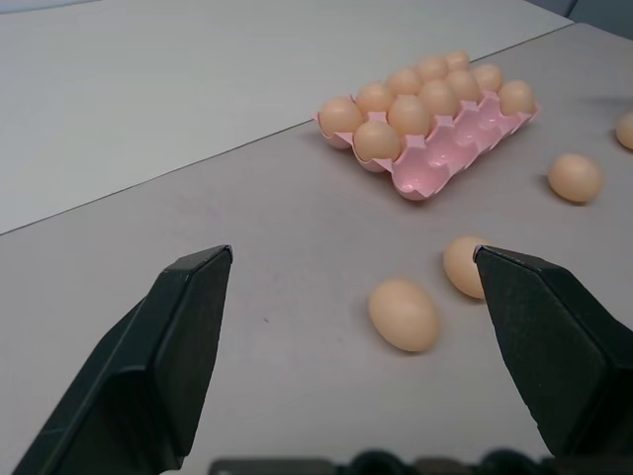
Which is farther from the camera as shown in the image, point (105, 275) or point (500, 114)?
point (500, 114)

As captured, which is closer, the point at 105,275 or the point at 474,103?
the point at 105,275

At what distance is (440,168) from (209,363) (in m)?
0.294

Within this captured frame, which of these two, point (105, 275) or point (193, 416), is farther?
point (105, 275)

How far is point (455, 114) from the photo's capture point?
37.9 centimetres

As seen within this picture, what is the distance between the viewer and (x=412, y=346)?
0.232 metres

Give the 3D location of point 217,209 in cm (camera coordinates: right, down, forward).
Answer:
(-8.1, -2.5, 31.5)

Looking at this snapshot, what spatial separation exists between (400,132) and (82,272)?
281 mm

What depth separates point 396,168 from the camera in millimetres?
333

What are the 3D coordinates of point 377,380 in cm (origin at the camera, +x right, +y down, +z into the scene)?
(3.6, 8.4, 23.2)

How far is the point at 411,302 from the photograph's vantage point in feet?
0.758

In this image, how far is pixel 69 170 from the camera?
33.0 cm

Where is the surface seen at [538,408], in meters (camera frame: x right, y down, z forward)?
(0.044, 0.033, 0.076)

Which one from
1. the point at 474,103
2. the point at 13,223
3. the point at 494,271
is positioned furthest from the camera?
the point at 474,103

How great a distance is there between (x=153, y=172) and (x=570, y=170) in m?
0.366

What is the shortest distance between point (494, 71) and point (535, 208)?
171 mm

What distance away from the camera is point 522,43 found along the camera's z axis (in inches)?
23.53

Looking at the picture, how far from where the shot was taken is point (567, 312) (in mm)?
69

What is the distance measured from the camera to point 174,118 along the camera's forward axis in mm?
389

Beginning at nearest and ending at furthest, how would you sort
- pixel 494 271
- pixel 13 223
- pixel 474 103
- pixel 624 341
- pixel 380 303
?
1. pixel 624 341
2. pixel 494 271
3. pixel 380 303
4. pixel 13 223
5. pixel 474 103

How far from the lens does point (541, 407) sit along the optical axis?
75mm

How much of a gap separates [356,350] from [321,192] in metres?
0.145

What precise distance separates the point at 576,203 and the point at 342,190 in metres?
0.220
